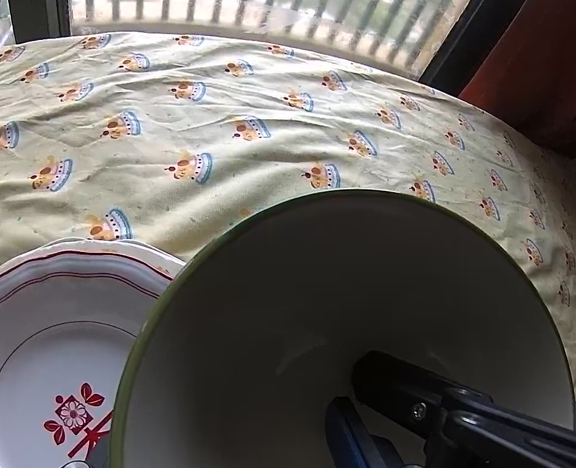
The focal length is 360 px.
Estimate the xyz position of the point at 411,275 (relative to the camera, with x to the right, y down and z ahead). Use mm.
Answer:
(40, 12, 111)

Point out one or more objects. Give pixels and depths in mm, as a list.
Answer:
- tablecloth [182, 132]: 307 mm

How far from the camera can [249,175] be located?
0.297 m

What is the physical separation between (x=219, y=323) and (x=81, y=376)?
0.121 meters

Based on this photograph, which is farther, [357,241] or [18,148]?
[18,148]

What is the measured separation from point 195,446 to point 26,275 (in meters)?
0.136

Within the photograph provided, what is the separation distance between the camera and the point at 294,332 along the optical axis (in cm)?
11.2

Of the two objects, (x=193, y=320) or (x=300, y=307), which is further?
(x=300, y=307)

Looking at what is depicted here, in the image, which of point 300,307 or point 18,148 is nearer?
point 300,307

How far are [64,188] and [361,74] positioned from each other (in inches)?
15.66

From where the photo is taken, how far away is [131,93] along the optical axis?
12.53 inches

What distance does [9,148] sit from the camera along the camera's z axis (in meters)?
0.247

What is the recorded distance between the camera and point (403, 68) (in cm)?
70.7

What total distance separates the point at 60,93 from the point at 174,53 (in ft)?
0.451

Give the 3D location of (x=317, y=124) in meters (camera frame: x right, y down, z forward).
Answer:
(0.033, -0.115, 0.366)

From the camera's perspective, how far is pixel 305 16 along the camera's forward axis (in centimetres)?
60.6

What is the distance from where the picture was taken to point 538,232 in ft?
1.384

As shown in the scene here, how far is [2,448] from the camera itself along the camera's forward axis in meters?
0.118
